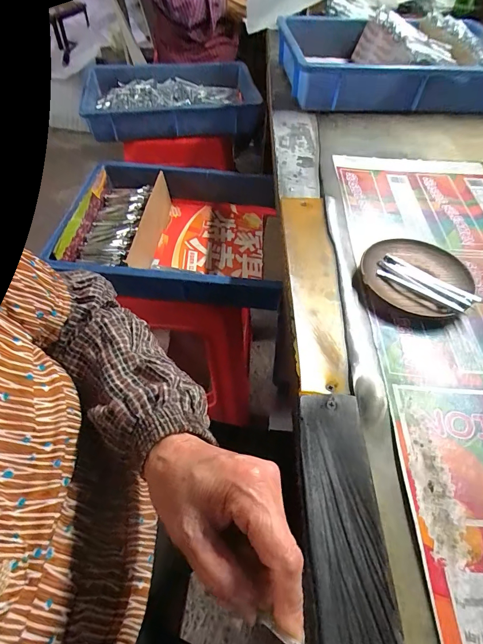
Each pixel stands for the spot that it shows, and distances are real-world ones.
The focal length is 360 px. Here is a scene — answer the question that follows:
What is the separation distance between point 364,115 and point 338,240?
1.191 ft

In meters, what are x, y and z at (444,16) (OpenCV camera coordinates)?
(0.375, -0.566, 0.674)

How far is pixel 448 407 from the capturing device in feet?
1.025

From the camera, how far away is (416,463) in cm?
28.2

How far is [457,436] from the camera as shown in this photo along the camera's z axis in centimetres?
29.9

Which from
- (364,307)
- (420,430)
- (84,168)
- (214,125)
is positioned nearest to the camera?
(420,430)

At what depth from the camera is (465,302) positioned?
1.190ft

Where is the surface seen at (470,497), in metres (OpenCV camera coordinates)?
(0.170, 0.130, 0.270)

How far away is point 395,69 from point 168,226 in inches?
18.39

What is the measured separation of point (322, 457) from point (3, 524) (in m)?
0.210

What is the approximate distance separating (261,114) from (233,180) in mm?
330

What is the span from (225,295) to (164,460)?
0.352m

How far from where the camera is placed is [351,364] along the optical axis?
1.081 feet

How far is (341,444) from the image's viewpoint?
28.5cm

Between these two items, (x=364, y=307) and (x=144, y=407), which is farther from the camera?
(x=364, y=307)

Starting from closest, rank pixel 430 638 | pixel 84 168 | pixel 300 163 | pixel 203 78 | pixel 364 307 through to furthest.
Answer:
pixel 430 638
pixel 364 307
pixel 300 163
pixel 203 78
pixel 84 168

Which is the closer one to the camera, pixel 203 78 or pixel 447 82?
pixel 447 82

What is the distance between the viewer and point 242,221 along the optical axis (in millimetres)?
720

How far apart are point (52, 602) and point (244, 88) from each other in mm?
1183

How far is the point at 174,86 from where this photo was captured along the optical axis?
1.001m

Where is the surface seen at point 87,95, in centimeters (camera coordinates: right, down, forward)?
(-40.0, -58.8, 94.4)

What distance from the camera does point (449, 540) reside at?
25.1 cm

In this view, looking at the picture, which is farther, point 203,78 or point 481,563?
point 203,78
